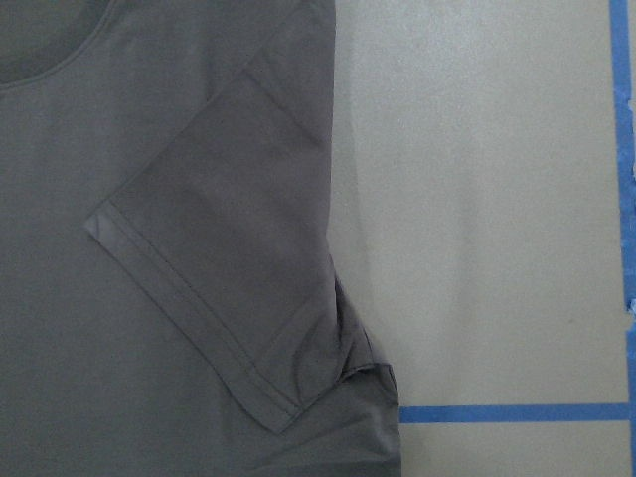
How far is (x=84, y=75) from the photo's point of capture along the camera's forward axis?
29.0 cm

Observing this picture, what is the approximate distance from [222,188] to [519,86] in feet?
0.61

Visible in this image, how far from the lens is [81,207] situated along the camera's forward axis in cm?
28.7

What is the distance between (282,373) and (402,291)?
8.5 centimetres

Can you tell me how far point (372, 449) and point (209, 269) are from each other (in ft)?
0.46

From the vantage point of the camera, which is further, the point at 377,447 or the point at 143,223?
the point at 143,223

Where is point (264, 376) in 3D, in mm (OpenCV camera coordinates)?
(-32, 82, 270)

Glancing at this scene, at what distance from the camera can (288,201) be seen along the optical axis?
0.28 m

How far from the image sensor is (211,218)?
277 mm

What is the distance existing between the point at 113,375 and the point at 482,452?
22.5cm

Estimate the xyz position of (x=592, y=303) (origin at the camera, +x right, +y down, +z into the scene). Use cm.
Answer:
(15.6, 3.8, 26.1)

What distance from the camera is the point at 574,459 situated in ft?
0.85

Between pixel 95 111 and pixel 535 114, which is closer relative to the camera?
pixel 535 114

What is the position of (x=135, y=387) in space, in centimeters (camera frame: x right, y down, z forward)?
(-11.2, 9.2, 28.1)

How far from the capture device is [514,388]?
10.40 inches

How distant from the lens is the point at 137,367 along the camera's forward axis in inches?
11.06

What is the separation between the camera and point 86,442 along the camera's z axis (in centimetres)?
28.3

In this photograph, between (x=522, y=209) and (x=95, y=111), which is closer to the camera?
(x=522, y=209)

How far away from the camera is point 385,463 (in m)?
0.26

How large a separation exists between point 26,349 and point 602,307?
13.68 inches

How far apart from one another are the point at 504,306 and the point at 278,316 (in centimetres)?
13.1
